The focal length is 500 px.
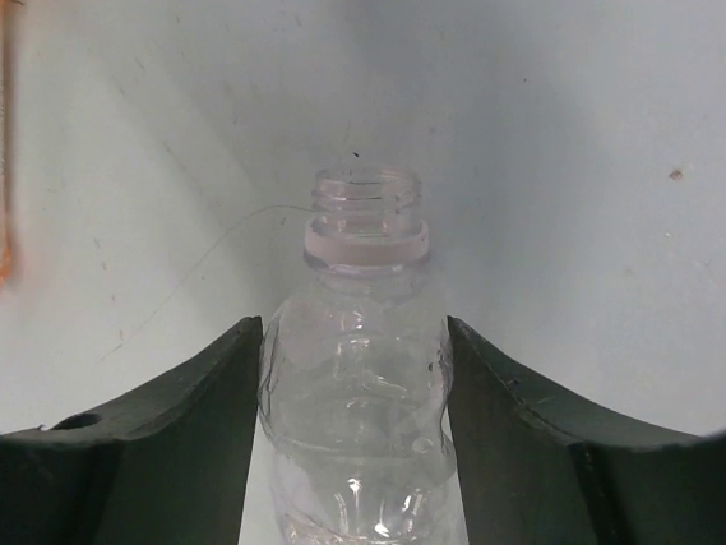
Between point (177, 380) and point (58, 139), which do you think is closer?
point (177, 380)

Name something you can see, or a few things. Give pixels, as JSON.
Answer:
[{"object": "uncapped clear bottle", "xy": [354, 447]}]

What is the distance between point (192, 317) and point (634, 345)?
167 millimetres

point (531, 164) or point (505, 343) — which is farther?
point (505, 343)

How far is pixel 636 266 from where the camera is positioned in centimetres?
14.1

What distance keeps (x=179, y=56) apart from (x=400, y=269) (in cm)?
10.7

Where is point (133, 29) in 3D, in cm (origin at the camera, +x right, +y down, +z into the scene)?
(-8.2, -8.7, 17.5)

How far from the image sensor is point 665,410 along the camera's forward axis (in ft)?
0.498

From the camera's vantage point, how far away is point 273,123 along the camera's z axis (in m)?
0.167

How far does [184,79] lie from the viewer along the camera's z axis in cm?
17.4

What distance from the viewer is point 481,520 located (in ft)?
0.334

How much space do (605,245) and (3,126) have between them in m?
0.236

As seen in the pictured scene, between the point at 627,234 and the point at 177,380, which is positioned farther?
the point at 627,234

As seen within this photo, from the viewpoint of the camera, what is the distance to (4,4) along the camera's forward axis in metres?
0.182

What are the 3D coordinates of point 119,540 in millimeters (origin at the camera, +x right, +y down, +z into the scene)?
(-31, 35, 63)

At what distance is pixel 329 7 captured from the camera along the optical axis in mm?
148

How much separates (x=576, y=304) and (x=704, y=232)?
1.50 inches

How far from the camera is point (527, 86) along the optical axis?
135mm
